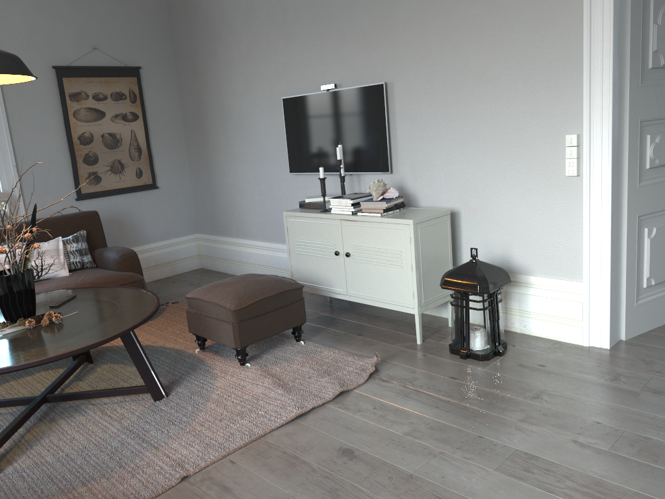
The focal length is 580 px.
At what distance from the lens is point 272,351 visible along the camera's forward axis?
138 inches

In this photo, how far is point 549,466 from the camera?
2.16 m

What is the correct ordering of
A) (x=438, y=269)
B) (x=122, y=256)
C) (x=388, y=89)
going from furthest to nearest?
(x=122, y=256), (x=388, y=89), (x=438, y=269)

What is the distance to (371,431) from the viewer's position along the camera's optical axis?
2523 mm

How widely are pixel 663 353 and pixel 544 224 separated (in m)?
0.90

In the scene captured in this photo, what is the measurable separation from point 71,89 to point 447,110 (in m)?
3.27

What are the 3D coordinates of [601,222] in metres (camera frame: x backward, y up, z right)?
(-3.03, 0.12, 1.42)

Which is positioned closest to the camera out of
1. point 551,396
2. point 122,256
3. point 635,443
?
point 635,443

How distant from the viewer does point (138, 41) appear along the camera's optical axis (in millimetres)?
5340

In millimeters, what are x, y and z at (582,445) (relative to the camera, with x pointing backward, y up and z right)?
(-2279, -789, 991)

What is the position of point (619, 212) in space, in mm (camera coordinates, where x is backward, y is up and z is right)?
(-3079, 176, 1536)

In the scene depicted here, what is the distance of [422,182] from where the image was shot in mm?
3816

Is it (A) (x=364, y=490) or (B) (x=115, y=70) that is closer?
(A) (x=364, y=490)

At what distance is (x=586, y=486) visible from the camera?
80.0 inches

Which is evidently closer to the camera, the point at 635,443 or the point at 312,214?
the point at 635,443

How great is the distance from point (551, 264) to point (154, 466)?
2.33 m

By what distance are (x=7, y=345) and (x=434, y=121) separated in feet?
8.74

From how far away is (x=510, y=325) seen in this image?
139 inches

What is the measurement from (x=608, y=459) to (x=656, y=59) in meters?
2.09

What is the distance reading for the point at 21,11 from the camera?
463cm

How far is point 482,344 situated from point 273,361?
1181 millimetres

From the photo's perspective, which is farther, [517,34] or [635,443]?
[517,34]

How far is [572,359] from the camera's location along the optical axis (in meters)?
3.05
